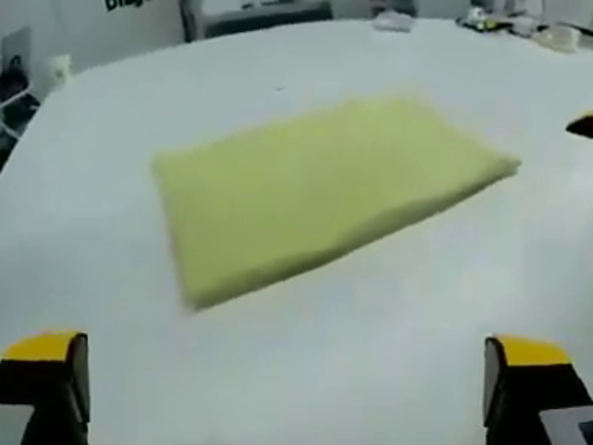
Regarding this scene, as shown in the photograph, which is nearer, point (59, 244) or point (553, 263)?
point (553, 263)

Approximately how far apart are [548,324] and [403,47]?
0.777 m

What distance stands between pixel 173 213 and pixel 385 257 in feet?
0.618

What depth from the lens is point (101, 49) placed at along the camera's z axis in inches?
78.83

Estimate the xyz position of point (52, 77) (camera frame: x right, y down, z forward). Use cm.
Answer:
(-63.7, -36.1, 67.3)

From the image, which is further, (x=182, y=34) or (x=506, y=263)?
(x=182, y=34)

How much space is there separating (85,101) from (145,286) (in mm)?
559

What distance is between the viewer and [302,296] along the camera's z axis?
233 millimetres

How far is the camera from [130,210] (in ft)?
1.015

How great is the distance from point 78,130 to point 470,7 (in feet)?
6.195

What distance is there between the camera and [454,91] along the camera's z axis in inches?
20.44

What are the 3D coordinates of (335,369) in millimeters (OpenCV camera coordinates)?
(23, 87, 190)

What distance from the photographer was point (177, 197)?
317mm

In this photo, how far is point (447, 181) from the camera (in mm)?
320

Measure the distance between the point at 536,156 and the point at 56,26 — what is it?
2.583 m

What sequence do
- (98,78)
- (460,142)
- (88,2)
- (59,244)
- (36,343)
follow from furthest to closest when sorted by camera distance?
1. (88,2)
2. (98,78)
3. (460,142)
4. (59,244)
5. (36,343)

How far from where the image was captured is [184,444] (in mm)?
155

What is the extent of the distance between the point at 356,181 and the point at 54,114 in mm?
622

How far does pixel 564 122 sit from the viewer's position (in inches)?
17.14

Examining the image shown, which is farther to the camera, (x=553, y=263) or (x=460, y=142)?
(x=460, y=142)

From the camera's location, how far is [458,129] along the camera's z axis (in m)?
0.407

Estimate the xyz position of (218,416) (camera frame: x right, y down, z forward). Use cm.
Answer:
(-4.3, 11.0, 16.9)

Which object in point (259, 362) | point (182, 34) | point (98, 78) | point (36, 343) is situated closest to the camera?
point (36, 343)
